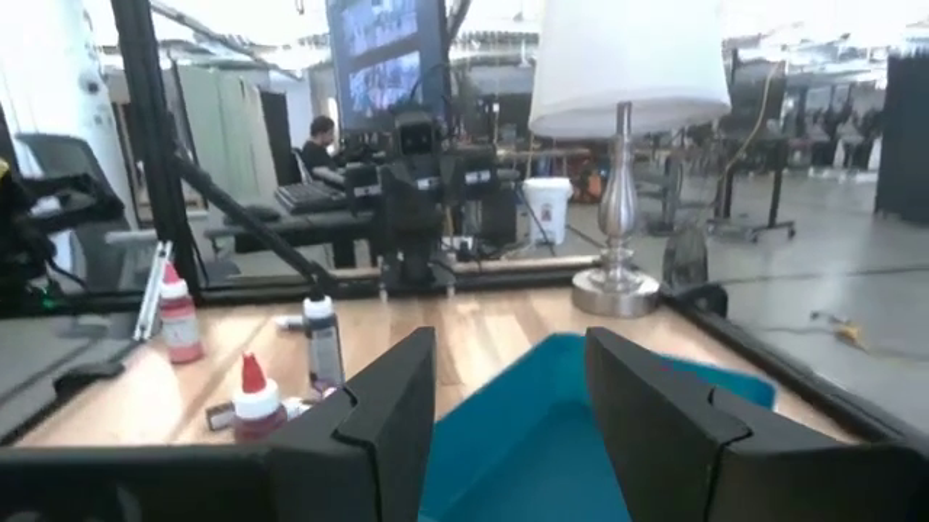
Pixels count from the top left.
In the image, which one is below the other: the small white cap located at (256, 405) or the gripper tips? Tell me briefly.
In the image, the small white cap located at (256, 405) is below the gripper tips.

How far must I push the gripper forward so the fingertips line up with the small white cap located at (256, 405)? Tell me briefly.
Approximately 0.153 metres.

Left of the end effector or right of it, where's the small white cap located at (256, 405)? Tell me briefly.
Left, I think.

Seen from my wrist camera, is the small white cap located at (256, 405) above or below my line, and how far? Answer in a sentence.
I'd say 0.134 metres down.

